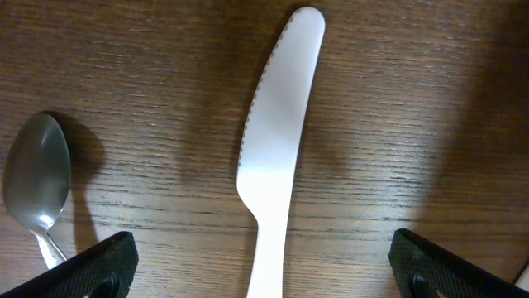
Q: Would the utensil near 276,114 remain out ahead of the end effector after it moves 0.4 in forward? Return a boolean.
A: True
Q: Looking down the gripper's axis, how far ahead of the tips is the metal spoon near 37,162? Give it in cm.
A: 1.3 cm.
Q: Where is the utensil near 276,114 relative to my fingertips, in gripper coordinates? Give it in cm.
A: Right by 0.5 cm, up by 4.1 cm, forward by 2.2 cm.
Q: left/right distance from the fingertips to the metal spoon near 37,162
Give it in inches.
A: Left by 3.2 in.
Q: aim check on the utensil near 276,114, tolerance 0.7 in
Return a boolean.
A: False
